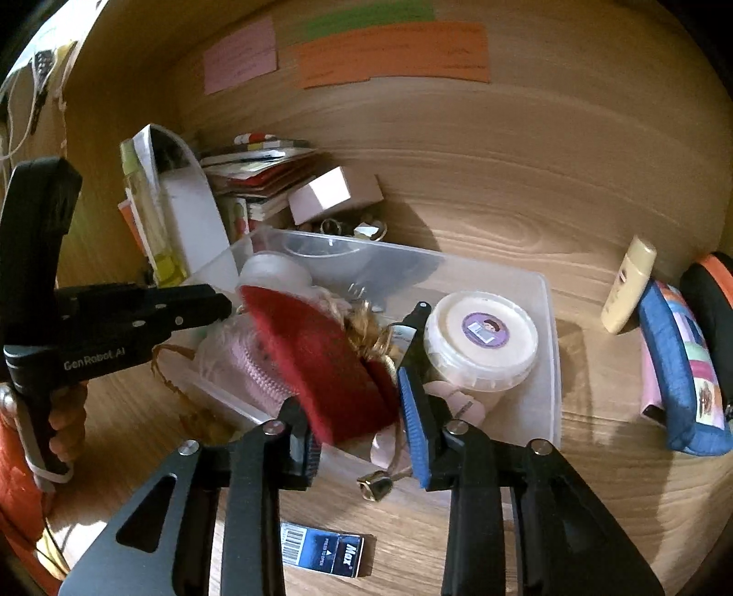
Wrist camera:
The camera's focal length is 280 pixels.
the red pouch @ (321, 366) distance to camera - 8.9cm
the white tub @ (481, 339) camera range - 14.5cm
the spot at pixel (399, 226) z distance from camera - 31.6cm
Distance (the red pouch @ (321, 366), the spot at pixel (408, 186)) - 25.1cm
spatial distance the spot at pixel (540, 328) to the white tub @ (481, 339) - 4.3cm
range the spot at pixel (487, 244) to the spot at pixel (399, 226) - 10.2cm
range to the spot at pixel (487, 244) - 28.0cm
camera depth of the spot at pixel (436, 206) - 28.2cm
